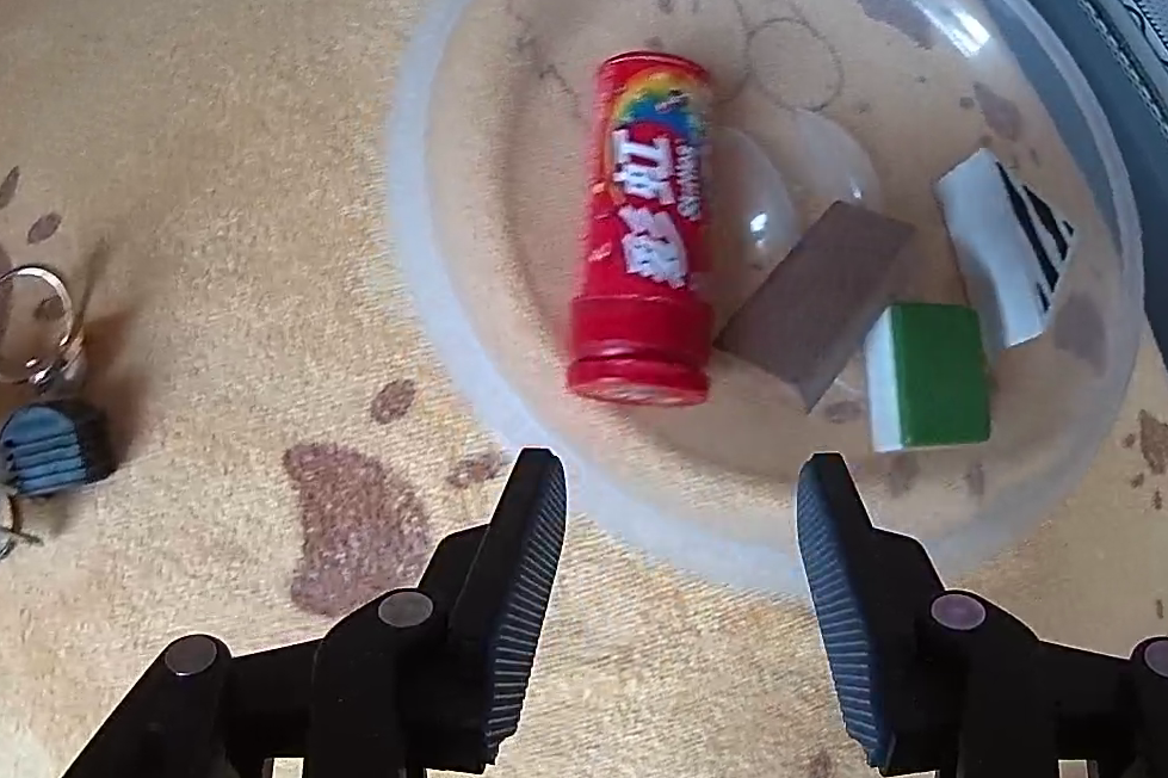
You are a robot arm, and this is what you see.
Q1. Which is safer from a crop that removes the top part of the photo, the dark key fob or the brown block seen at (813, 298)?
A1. The dark key fob

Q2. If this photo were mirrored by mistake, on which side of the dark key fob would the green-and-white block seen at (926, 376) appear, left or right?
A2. Left

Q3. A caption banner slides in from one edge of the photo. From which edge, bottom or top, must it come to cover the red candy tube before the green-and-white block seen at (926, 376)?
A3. Top

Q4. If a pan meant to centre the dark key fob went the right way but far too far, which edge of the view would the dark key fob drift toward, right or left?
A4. Right

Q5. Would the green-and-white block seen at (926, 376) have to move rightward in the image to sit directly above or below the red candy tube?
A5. No

